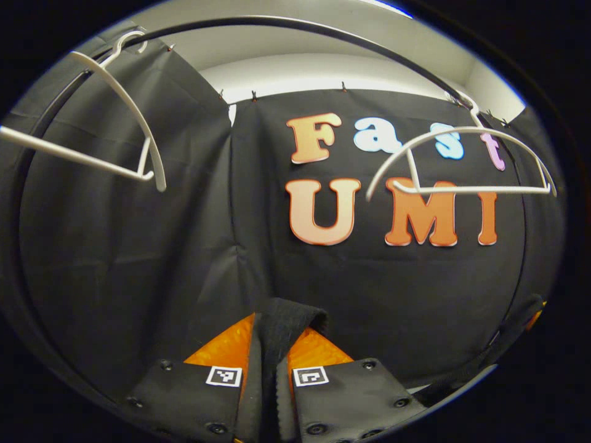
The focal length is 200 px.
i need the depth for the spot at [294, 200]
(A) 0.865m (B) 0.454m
A

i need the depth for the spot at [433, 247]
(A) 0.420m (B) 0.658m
B

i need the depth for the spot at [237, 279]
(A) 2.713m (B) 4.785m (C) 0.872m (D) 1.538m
C

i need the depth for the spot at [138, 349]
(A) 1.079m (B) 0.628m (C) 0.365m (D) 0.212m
C

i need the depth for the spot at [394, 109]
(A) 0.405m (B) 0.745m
B

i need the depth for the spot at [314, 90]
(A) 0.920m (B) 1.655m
A

